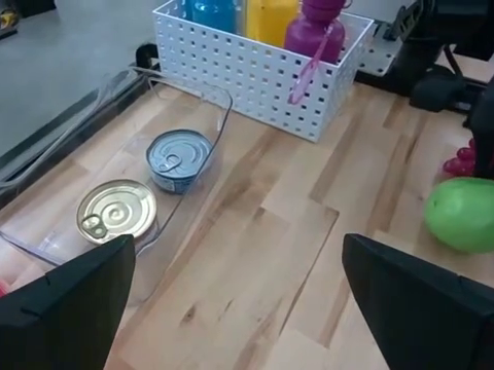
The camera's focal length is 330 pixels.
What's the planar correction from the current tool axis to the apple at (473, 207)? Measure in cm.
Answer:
right by 24.9 and down by 7.4
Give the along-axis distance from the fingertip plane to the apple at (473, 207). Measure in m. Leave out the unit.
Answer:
0.205
